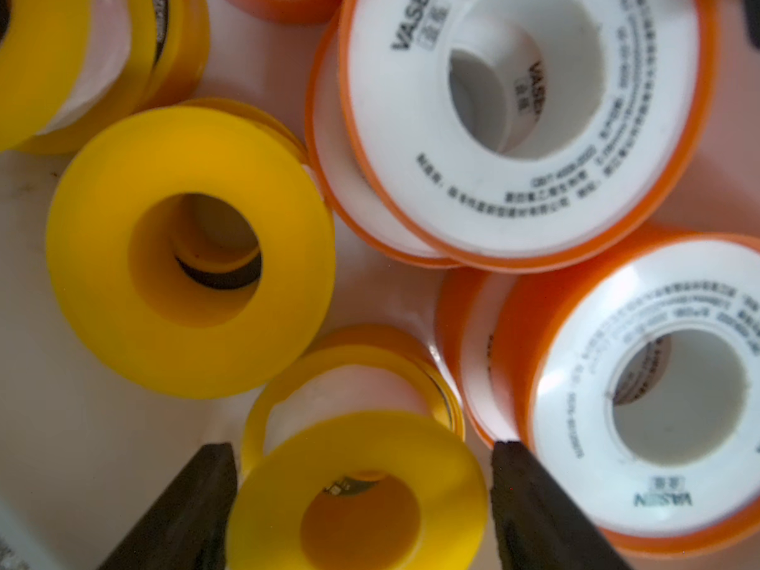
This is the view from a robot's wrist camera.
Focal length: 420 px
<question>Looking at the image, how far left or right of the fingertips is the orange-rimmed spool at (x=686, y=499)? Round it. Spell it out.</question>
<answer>Seven centimetres right.</answer>
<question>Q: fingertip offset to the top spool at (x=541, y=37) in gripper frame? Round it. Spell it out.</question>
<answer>Four centimetres right; eight centimetres up; three centimetres forward.</answer>
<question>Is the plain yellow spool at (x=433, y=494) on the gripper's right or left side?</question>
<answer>Right.</answer>
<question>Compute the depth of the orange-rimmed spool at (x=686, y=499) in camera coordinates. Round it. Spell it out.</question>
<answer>Nine centimetres.</answer>
